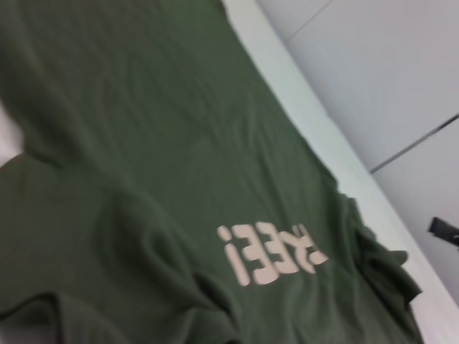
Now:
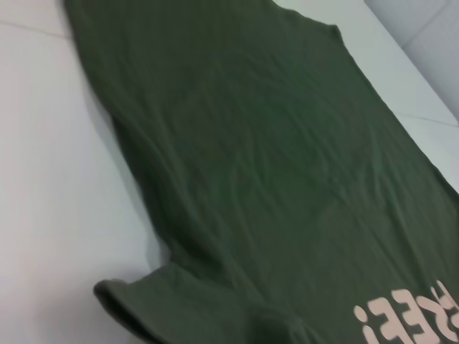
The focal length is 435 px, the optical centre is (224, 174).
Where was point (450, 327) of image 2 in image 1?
[308, 260]
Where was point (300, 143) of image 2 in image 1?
[178, 81]
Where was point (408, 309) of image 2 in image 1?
[271, 239]
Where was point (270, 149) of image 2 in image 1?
[145, 76]
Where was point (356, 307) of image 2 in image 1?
[221, 227]
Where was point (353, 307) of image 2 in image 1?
[219, 226]
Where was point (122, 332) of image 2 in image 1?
out of view
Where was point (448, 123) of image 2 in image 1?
[318, 111]
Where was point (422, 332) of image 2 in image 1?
[283, 260]
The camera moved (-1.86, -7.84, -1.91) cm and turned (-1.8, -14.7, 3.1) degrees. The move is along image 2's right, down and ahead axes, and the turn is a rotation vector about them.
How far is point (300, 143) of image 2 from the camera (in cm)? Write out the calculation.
Same point in image 1: (178, 81)
Lens distortion: small
Corrected for the turn = (178, 81) rotated by (1.8, 14.7, -3.1) degrees = (285, 66)
Shift in y = 66 - 143 = -77 px
Pixels from centre = 66 - 174 = -108 px
Depth = (focal length × move down - pixels from centre × move ahead) / shift = (435 × (-7.84) - (-108) × (-1.91)) / (-77) = (-3410.4 - 206.28) / (-77) = -3616.68 / (-77) = 47.0 cm
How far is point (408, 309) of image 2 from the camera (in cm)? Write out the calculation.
Same point in image 1: (271, 239)
Lens distortion: small
Corrected for the turn = (271, 239) rotated by (1.8, 14.7, -3.1) degrees = (393, 223)
Shift in y = 223 - 309 = -86 px
Pixels from centre = 223 - 174 = 49 px
Depth = (focal length × move down - pixels from centre × move ahead) / shift = (435 × (-7.84) - 49 × (-1.91)) / (-86) = (-3410.4 - (-93.59)) / (-86) = -3316.81 / (-86) = 38.6 cm
